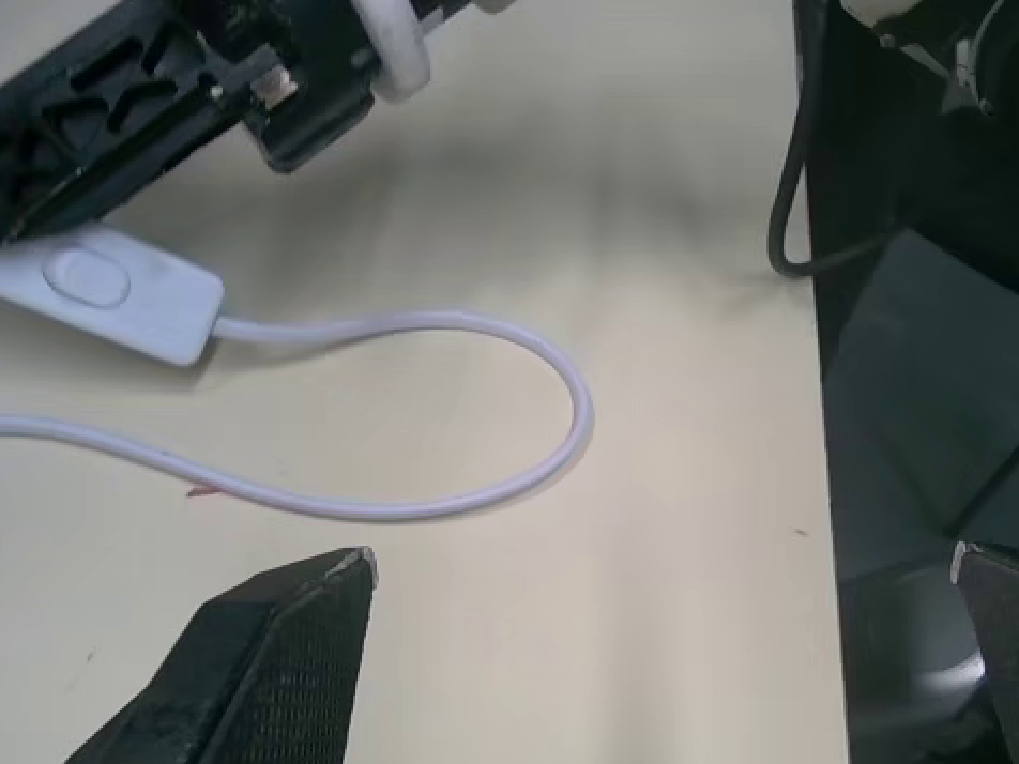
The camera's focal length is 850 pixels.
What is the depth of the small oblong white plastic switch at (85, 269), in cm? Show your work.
Physical size ≈ 2.6 cm
Edges: (64, 321), (103, 226)
Size in the image = √((103 - 64)² + (321 - 226)²) = 103 px
Distance = focal length · physical size / size in the image = 850 · 2.6 / 103 = 21.5 cm
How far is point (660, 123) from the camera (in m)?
0.36
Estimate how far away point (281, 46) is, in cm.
18.6
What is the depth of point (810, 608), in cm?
22.1
